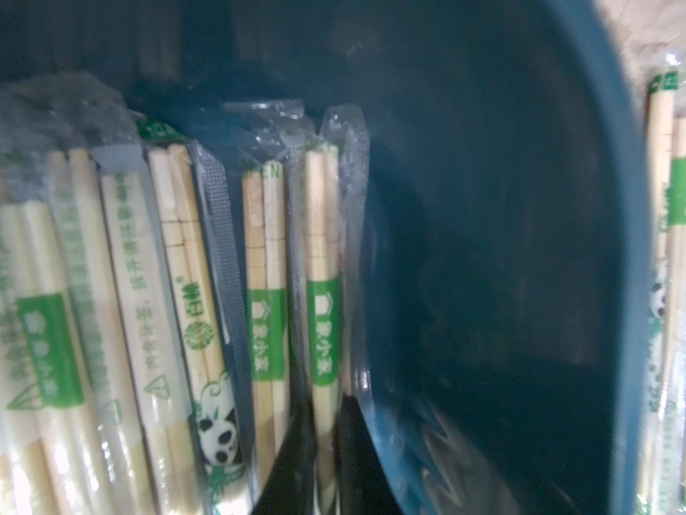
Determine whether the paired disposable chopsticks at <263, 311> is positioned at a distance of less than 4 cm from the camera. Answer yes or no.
No
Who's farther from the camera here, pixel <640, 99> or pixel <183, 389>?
pixel <640, 99>
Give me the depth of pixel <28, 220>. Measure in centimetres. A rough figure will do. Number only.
6
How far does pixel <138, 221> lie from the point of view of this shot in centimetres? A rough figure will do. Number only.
7
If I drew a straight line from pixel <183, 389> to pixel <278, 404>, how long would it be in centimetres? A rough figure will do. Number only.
3
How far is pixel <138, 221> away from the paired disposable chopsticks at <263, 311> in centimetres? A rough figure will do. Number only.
4
